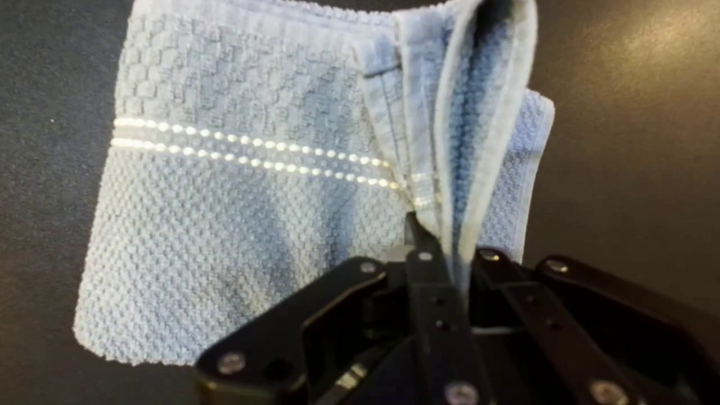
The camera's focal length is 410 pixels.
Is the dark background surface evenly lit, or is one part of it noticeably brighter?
Brighter towards the upper right

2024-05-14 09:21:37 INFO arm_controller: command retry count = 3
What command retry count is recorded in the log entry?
3

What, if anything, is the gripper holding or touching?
A folded part of the cloth

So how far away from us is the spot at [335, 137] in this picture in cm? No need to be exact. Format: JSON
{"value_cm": 17}

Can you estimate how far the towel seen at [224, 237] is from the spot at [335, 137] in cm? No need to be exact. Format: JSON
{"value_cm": 6}

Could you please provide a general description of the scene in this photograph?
A black mechanical gripper extends into view from the bottom of the image above a dark, plain surface. A pale blue-grey textured cloth with two white dotted stripes lies on the surface, and part of it is folded and raised at the gripper.

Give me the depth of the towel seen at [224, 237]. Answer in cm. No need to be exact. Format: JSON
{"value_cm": 17}

